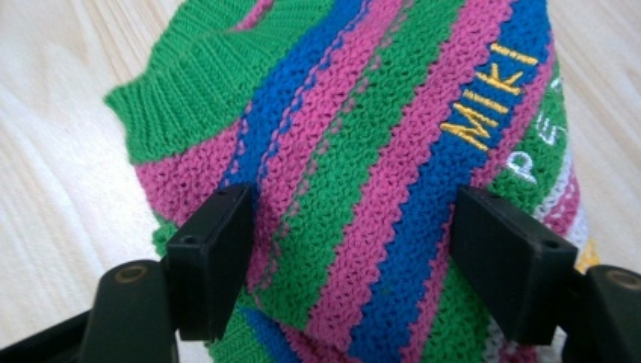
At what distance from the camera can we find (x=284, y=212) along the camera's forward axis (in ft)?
0.29

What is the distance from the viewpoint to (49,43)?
12.3cm

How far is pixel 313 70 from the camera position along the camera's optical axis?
9.3cm

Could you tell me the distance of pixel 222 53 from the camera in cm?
9.8

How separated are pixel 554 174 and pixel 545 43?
0.122 ft

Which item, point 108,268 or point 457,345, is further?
point 108,268

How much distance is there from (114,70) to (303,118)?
81 mm

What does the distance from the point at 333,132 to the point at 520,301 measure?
0.06 meters

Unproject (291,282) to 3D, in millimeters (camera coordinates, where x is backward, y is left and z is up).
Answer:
(-89, 8, -27)

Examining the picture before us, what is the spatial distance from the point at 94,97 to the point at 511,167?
14.1 centimetres

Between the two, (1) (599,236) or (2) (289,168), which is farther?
(1) (599,236)

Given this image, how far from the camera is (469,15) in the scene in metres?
0.09

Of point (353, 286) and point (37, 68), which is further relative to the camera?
point (37, 68)

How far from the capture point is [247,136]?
0.09 metres

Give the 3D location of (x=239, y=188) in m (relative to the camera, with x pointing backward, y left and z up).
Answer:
(-0.086, 0.021, -0.002)

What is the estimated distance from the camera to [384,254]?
0.282 feet

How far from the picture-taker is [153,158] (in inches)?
3.75

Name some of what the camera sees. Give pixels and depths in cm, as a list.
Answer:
- knit (363,142): 9.1 cm
